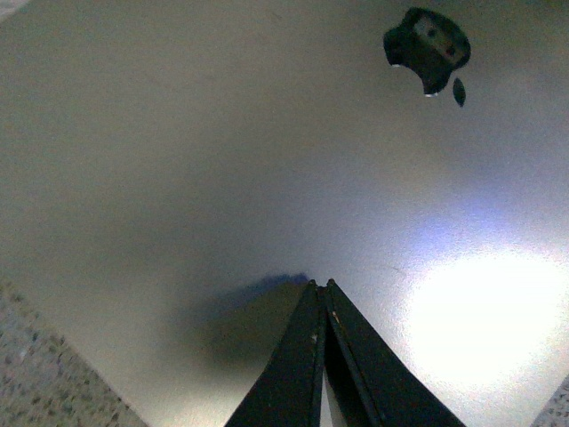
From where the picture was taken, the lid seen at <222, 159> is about 4.3 inches away.
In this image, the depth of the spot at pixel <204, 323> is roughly 4.1 inches.
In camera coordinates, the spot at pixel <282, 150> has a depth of 4.4 inches.
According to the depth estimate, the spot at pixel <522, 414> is 4.3 inches from the camera.
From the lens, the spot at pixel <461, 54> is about 4.9 inches away.
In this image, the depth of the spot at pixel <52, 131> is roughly 4.3 inches.
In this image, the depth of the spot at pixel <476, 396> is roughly 4.2 inches.
